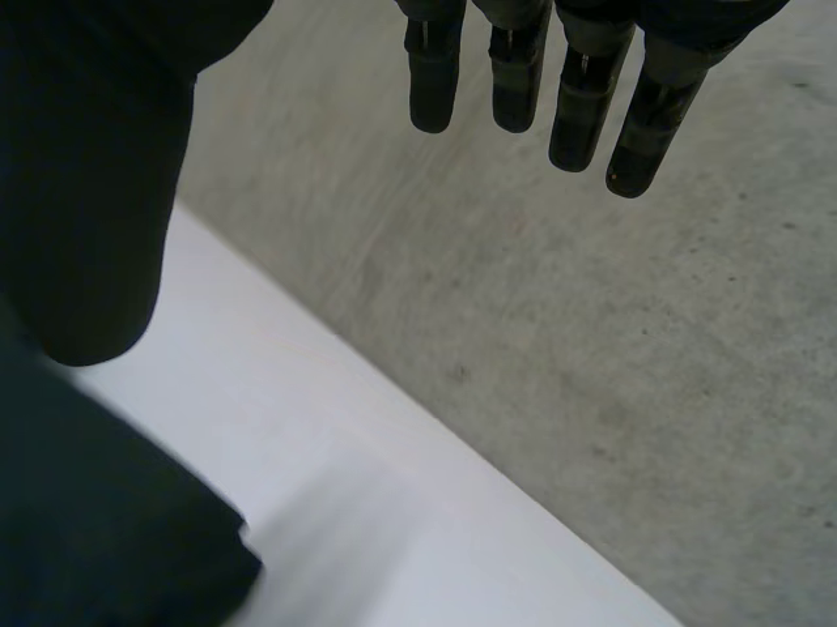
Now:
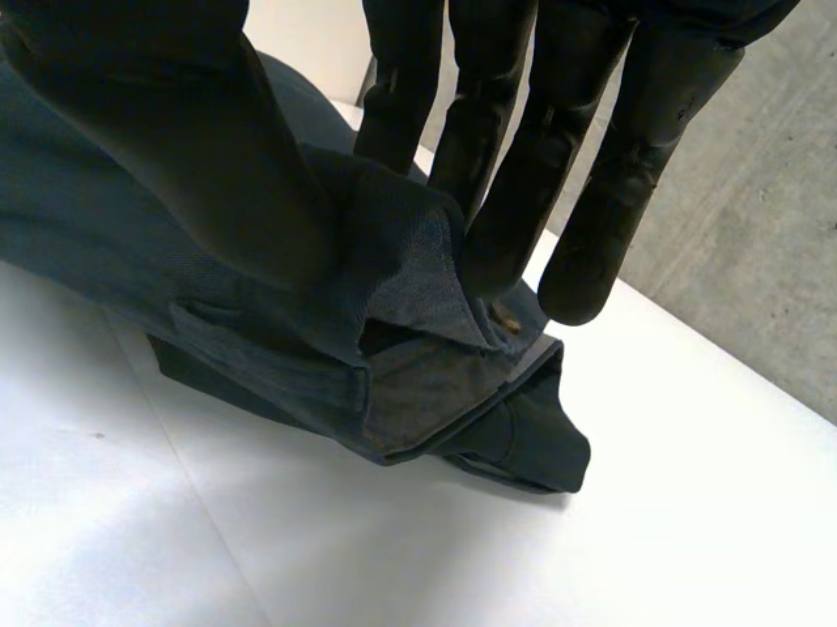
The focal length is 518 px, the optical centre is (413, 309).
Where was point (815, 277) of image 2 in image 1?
[418, 310]
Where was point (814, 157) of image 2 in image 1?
[416, 227]
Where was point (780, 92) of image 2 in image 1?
[398, 178]
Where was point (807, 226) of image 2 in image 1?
[413, 275]
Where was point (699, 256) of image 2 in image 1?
[352, 290]
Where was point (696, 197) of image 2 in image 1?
[350, 246]
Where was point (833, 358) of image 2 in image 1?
[428, 366]
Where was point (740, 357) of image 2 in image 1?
[377, 365]
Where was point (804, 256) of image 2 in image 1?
[412, 295]
